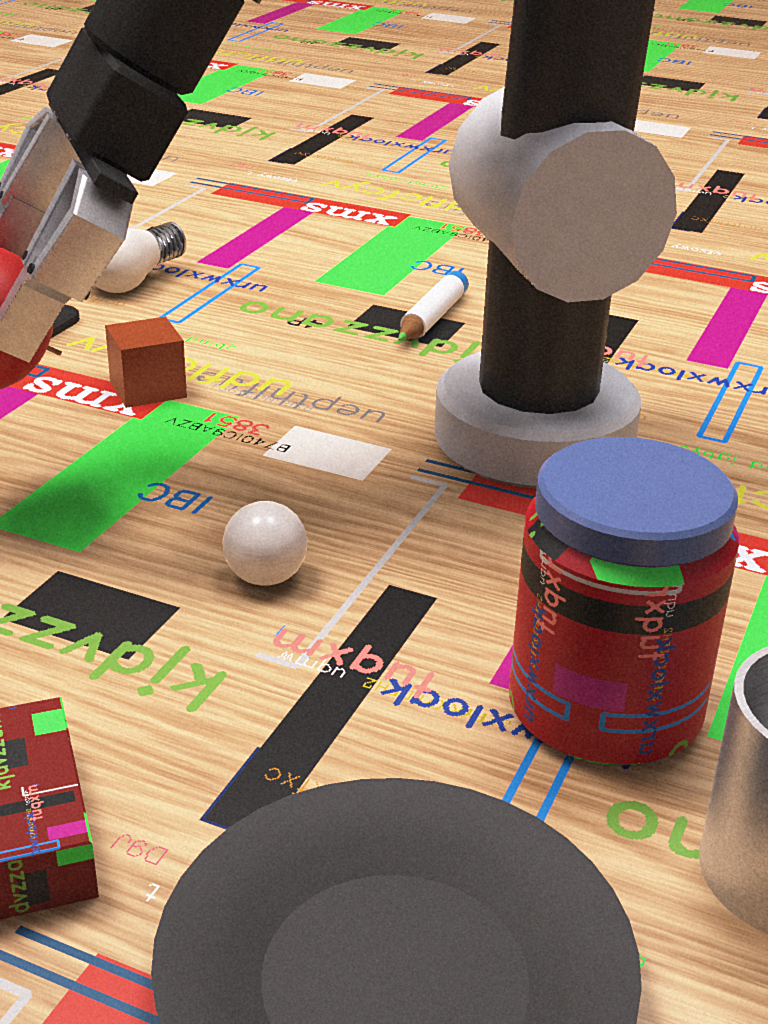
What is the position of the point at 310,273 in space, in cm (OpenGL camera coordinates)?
(-5.3, 17.3, -97.5)

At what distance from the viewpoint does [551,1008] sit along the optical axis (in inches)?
16.92

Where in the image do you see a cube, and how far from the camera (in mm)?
[146,361], 780 mm

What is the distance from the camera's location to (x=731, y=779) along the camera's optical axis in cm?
45.9

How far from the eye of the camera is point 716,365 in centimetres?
86.1

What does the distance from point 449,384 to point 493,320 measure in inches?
2.02

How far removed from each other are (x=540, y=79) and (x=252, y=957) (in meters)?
0.417

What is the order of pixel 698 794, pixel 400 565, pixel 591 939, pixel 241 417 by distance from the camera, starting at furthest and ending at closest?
pixel 241 417 → pixel 400 565 → pixel 698 794 → pixel 591 939

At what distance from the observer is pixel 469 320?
2.989ft

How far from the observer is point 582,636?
1.656ft

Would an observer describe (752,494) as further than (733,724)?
Yes

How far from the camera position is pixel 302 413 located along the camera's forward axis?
79.0 cm

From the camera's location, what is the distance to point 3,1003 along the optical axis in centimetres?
43.5

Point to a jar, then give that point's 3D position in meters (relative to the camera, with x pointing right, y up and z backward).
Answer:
(622, 598), at (0.087, -0.032, -0.490)

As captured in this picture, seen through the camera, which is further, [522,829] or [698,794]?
[698,794]

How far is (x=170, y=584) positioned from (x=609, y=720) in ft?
0.745

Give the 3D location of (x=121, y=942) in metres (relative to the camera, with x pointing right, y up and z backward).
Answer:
(-0.089, -0.146, -0.458)

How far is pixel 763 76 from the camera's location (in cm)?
150.9

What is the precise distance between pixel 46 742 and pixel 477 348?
45.8 centimetres
